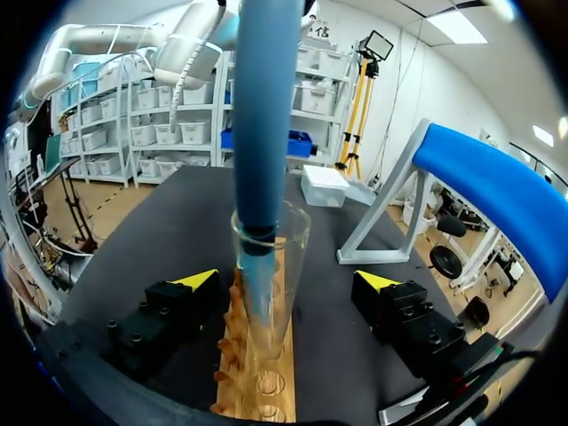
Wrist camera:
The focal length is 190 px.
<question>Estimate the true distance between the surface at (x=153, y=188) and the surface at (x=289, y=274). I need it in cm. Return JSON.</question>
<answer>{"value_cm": 244.3}</answer>
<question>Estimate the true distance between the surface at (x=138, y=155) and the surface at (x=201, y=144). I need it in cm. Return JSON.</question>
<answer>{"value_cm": 106.4}</answer>
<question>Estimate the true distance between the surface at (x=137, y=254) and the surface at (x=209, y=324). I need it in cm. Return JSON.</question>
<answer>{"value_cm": 19.1}</answer>
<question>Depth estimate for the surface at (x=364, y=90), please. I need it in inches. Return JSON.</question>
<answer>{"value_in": 69.6}</answer>
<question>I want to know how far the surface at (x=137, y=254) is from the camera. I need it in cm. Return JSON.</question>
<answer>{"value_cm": 24.7}</answer>
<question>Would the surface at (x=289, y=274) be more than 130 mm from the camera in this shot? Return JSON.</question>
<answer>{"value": false}</answer>
